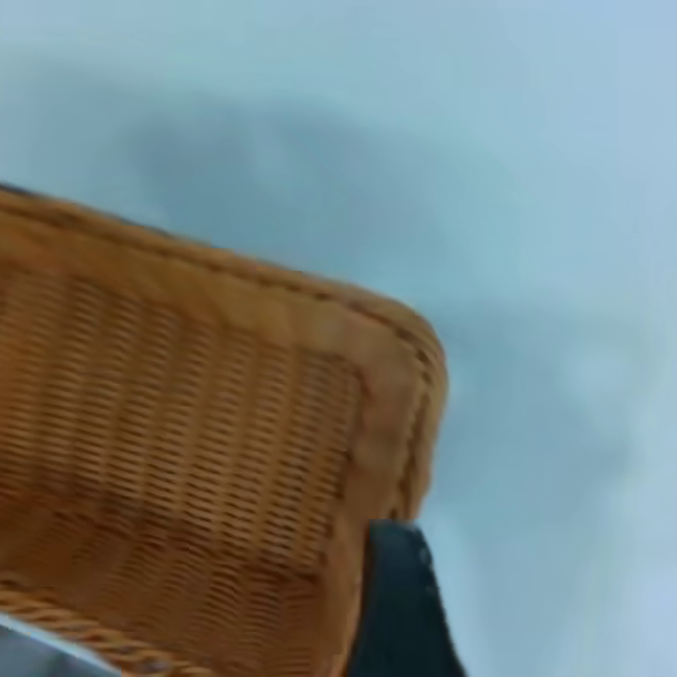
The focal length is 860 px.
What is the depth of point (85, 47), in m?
0.56
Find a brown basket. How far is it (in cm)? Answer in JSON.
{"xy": [126, 436], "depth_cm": 50.3}
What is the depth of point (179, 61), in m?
0.55
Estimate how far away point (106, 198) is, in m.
0.56
